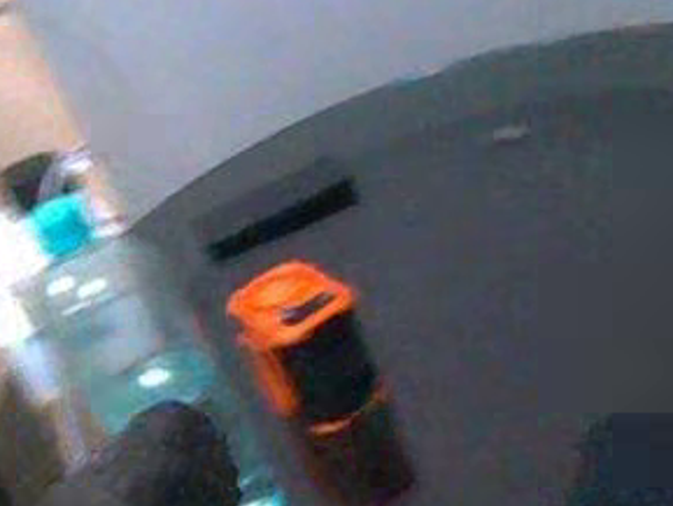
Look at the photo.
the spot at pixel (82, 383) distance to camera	47cm
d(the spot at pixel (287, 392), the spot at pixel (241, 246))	27cm
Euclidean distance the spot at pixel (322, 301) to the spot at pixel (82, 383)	15cm
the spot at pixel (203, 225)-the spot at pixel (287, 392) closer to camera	the spot at pixel (287, 392)
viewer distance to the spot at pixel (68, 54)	109cm
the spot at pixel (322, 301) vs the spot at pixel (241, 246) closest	the spot at pixel (322, 301)
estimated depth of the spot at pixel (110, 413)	47cm
